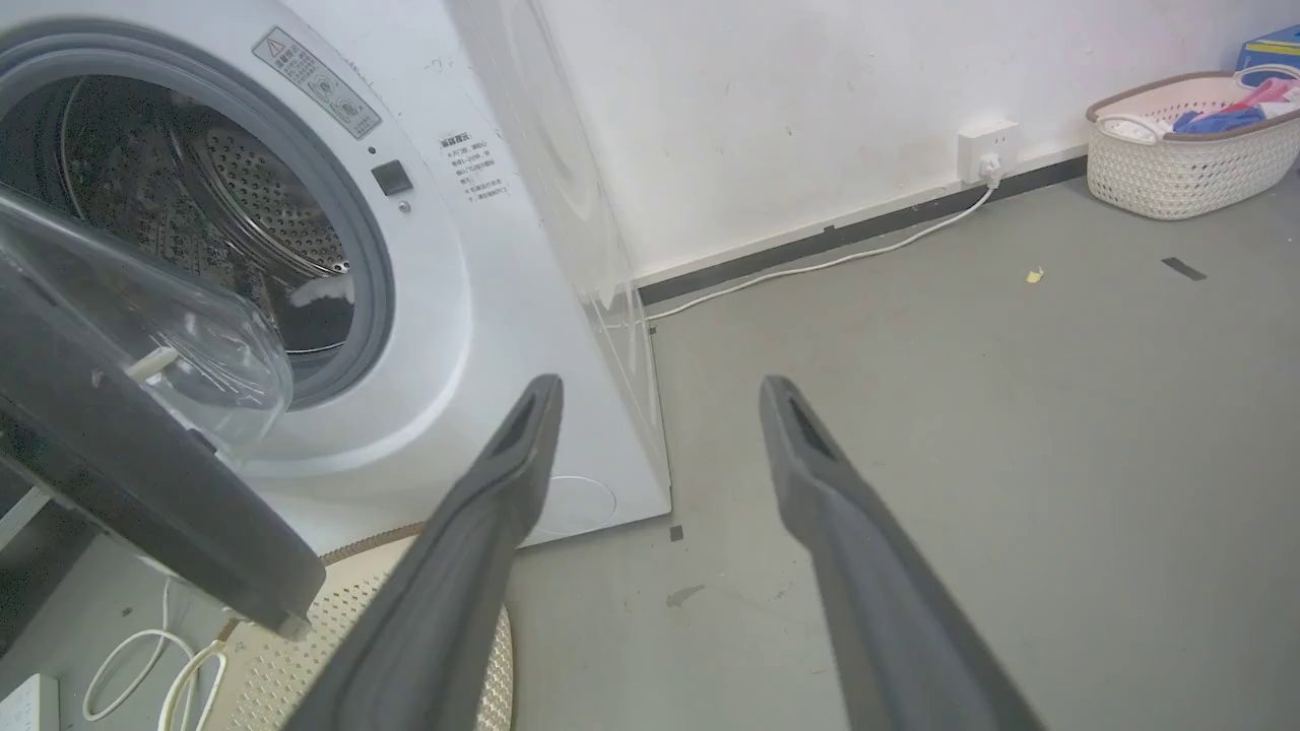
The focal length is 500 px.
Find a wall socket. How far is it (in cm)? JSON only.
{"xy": [986, 138], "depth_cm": 87.6}
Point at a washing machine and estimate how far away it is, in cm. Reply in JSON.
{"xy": [327, 148], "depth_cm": 36.1}
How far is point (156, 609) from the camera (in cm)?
79.6
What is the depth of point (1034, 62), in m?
0.828
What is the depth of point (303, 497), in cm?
55.4
